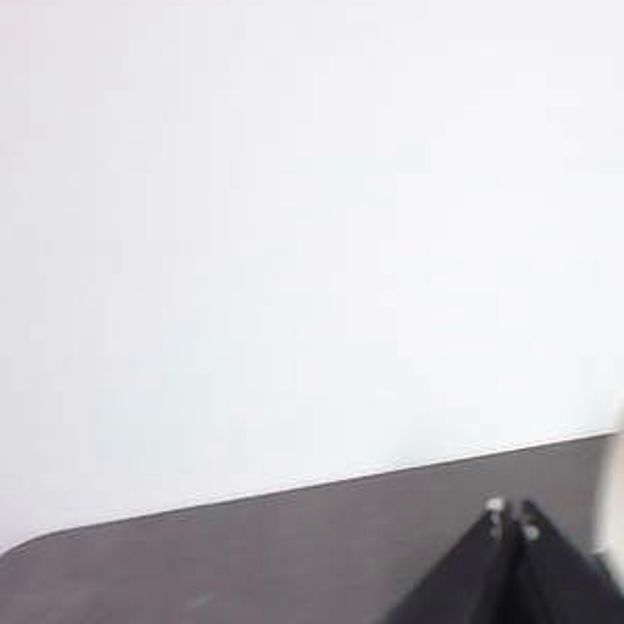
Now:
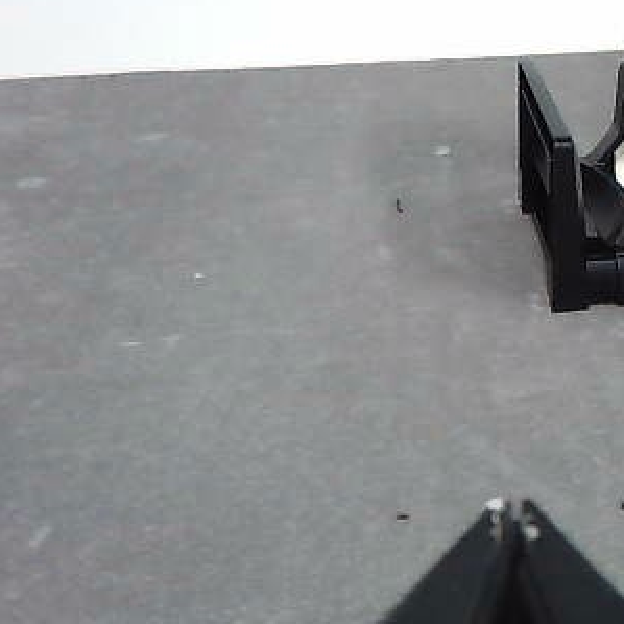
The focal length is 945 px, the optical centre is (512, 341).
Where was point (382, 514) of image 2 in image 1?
out of view
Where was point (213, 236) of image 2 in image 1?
out of view
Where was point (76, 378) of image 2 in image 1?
out of view
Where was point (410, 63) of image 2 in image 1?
[419, 470]
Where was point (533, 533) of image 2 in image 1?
on the gripper
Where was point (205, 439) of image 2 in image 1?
out of view
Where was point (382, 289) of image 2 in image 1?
out of view
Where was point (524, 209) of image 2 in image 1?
out of view
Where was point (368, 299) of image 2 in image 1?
out of view
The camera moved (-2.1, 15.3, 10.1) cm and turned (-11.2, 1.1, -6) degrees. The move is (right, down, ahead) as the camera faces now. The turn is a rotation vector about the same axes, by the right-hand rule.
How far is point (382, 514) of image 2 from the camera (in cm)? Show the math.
Match in image 1: out of view, so can't triangulate
Depth by eye ≈ 30.7 cm
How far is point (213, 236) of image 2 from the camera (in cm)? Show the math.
Match in image 1: out of view, so can't triangulate
Depth by eye ≈ 47.7 cm
